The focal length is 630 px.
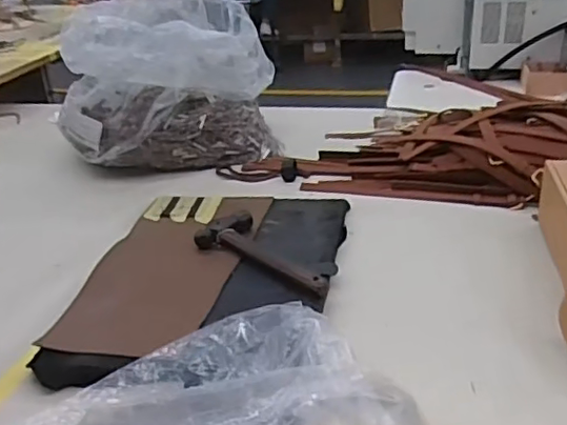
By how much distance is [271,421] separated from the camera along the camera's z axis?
0.385m

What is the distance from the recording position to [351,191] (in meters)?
0.916

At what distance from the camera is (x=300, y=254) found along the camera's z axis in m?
0.733

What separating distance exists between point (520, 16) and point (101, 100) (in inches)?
37.17

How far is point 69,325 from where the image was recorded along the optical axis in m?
0.628

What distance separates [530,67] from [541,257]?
844mm

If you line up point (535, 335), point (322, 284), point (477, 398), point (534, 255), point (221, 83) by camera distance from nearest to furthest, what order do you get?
point (477, 398)
point (535, 335)
point (322, 284)
point (534, 255)
point (221, 83)

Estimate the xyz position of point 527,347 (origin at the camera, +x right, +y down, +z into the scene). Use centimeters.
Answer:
(22.3, 12.3, 56.8)

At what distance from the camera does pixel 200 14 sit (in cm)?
110.4

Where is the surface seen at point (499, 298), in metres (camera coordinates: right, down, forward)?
(0.222, 0.088, 0.641)

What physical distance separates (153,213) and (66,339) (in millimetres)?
271

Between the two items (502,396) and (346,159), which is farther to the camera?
(346,159)

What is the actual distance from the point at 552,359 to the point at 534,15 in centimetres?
105.2

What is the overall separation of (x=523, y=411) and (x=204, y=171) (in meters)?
0.649

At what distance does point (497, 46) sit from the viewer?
1.428 meters

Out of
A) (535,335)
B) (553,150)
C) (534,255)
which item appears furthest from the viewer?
(553,150)

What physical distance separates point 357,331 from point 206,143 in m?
0.499

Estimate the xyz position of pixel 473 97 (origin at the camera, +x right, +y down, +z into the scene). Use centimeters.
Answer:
(41.9, -25.3, 137.3)

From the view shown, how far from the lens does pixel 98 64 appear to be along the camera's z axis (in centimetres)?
92.5

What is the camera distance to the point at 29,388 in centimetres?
56.9

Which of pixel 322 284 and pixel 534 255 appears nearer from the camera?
pixel 322 284

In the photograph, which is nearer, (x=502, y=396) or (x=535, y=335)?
(x=502, y=396)

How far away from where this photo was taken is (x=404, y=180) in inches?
36.05
